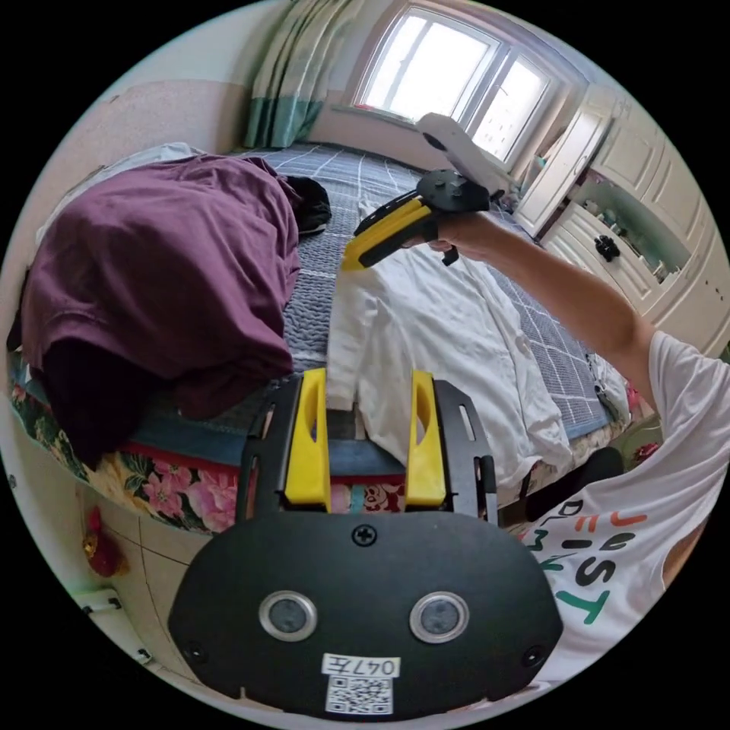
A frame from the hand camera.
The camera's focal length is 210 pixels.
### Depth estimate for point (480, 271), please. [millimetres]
607

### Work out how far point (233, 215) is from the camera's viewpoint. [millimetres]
188

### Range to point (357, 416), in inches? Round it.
10

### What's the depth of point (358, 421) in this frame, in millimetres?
251

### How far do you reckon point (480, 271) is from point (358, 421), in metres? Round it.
0.65

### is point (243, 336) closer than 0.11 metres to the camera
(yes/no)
no

